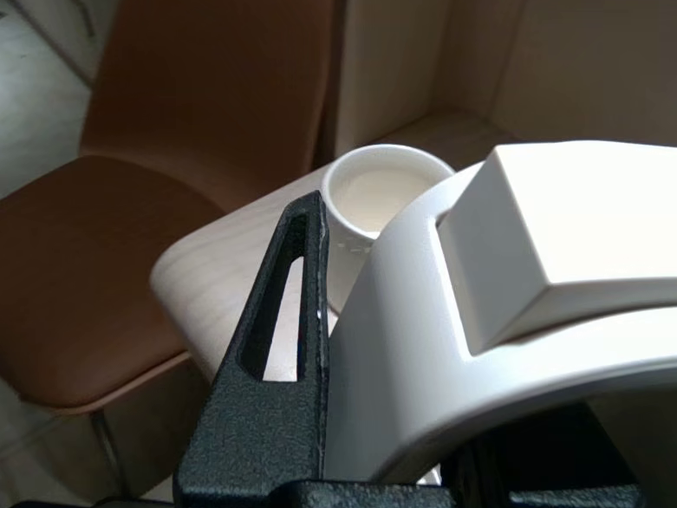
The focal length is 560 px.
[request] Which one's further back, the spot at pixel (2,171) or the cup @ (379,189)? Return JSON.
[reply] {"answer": "spot at pixel (2,171)"}
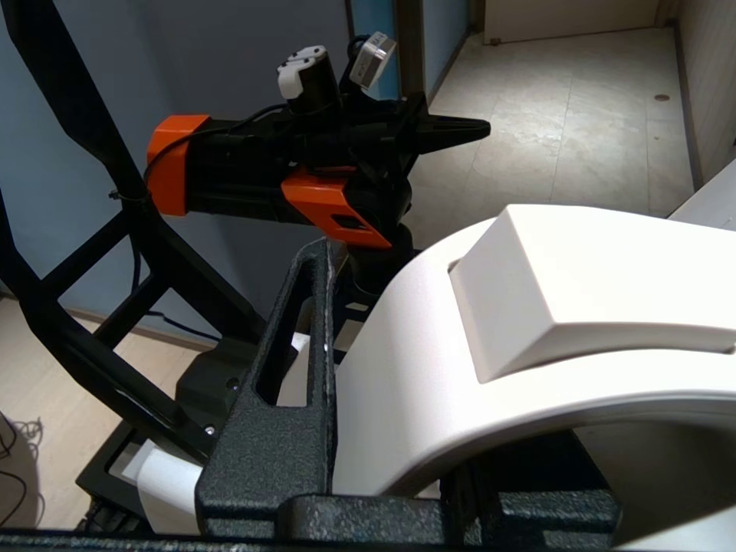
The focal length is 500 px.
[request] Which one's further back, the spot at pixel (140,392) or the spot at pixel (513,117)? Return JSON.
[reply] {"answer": "spot at pixel (513,117)"}
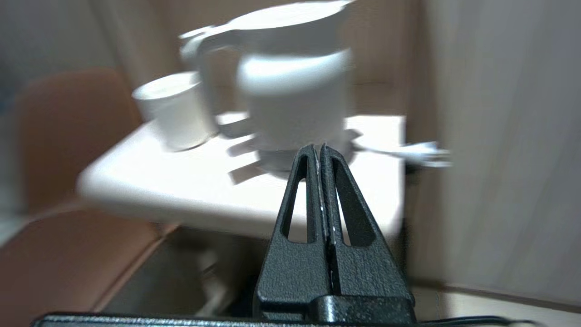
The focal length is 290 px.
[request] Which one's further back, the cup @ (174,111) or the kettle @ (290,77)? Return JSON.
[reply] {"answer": "cup"}
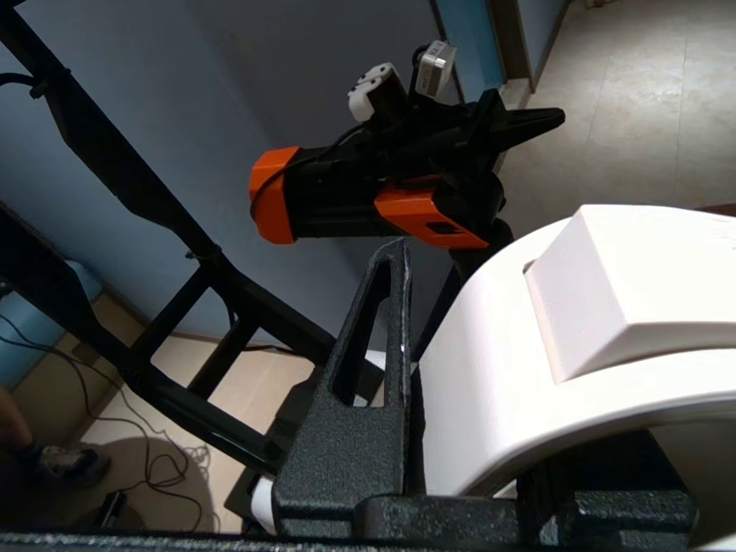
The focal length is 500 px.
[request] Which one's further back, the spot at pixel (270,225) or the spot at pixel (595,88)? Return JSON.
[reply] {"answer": "spot at pixel (595,88)"}
